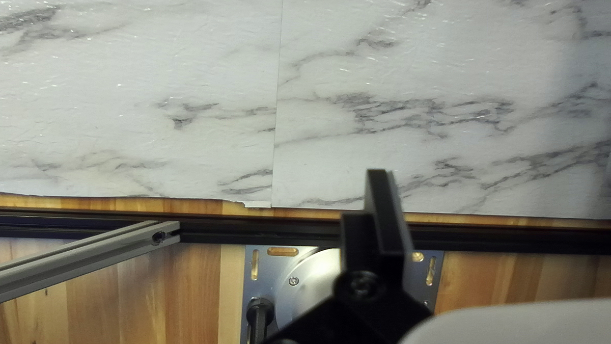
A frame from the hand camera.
the spot at (238,264) range from camera (centimetres): 50
camera-to-spot at (415,125) distance (centimetres): 47
d(the spot at (328,149), the spot at (337,208)) (centimetres): 6
the spot at (216,194) depth (centimetres): 47
Euclidean the spot at (268,196)–the spot at (465,102) (centimetres): 19
the spot at (465,102) camera range (centimetres): 47
distance from the spot at (238,264) to the spot at (415,125) (centimetres): 21
